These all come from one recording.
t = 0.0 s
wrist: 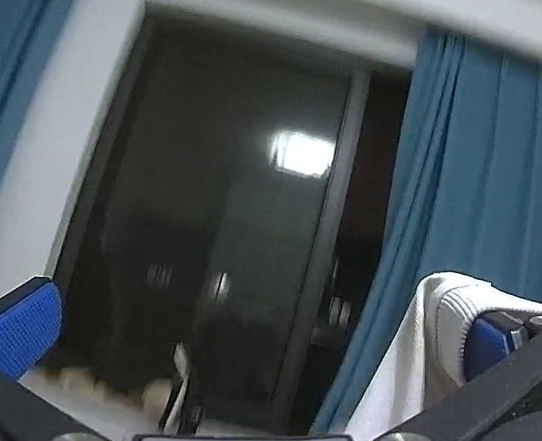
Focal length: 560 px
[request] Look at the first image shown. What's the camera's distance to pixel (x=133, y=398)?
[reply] The photo places pixel (x=133, y=398) at a depth of 181 centimeters.
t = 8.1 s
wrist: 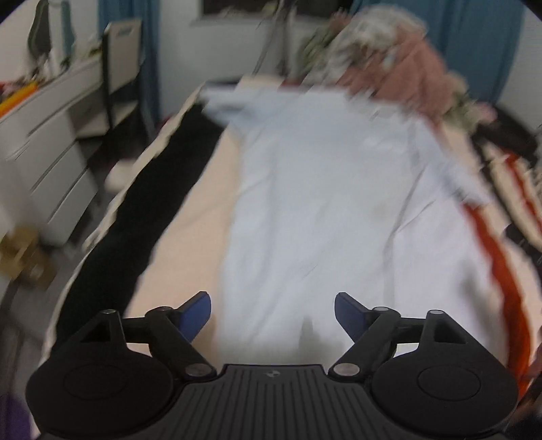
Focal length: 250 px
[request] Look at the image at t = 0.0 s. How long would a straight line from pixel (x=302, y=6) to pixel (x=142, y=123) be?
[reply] The real-world distance between pixel (x=302, y=6) and pixel (x=142, y=123) is approximately 74 centimeters.
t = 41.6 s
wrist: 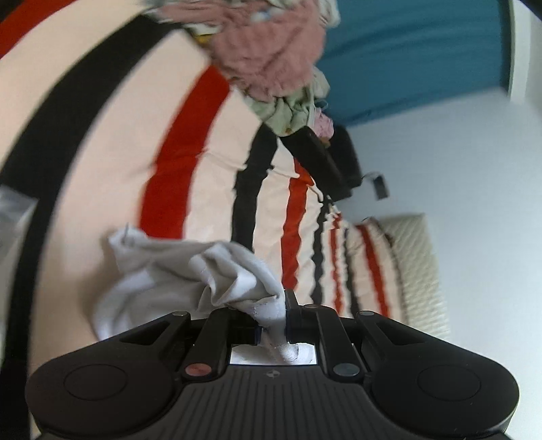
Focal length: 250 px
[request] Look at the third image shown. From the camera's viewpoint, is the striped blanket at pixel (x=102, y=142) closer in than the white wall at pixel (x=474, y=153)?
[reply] yep
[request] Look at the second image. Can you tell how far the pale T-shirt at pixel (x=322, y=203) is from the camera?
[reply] From where the picture was taken, the pale T-shirt at pixel (x=322, y=203) is about 37 centimeters away.
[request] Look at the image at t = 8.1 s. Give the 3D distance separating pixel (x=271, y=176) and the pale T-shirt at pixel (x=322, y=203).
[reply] The straight-line distance between pixel (x=271, y=176) and the pale T-shirt at pixel (x=322, y=203) is 9 centimeters.
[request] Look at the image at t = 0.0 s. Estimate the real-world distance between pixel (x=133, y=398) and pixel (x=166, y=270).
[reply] The distance from pixel (x=133, y=398) to pixel (x=166, y=270) is 46 centimeters.
